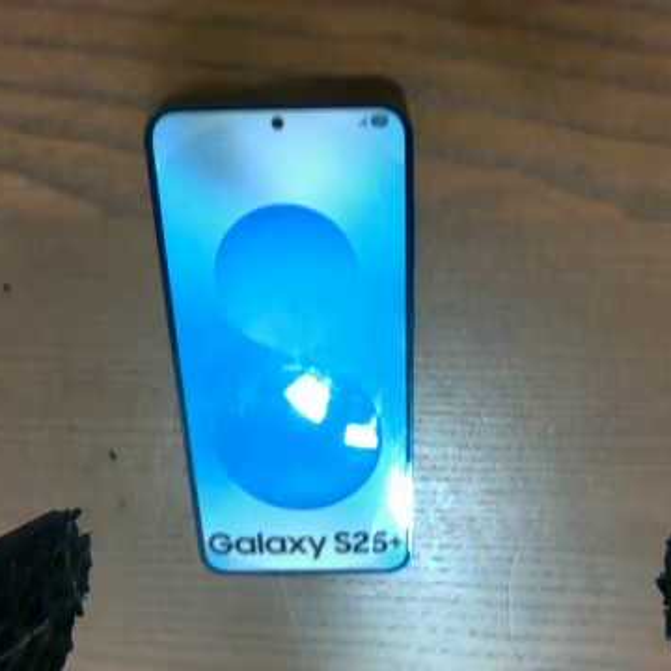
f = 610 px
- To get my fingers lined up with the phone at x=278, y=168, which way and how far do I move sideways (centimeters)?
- left by 2.8cm
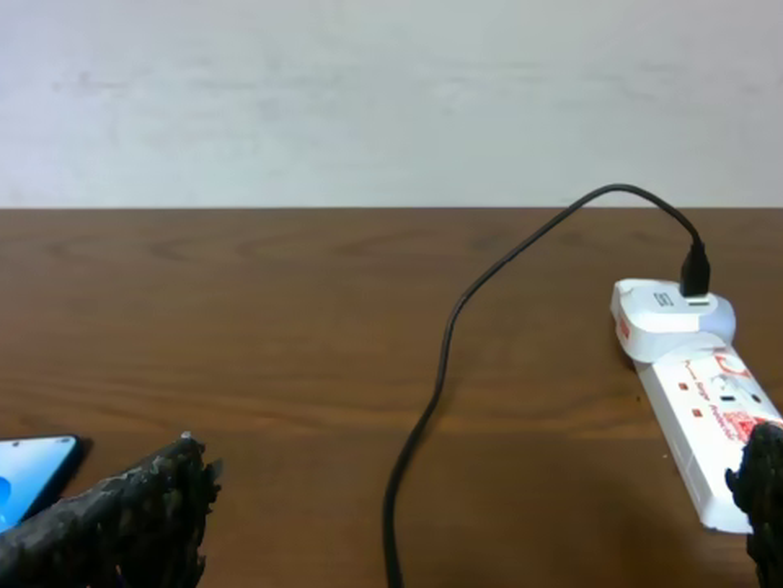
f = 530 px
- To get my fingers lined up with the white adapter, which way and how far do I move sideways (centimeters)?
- right by 14.4cm
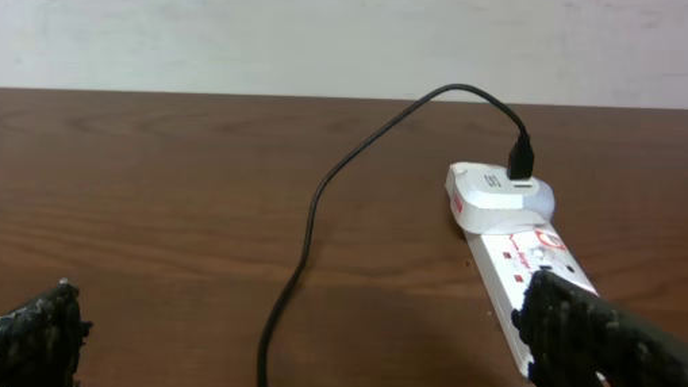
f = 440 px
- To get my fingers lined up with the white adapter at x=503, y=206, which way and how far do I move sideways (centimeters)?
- right by 15.2cm
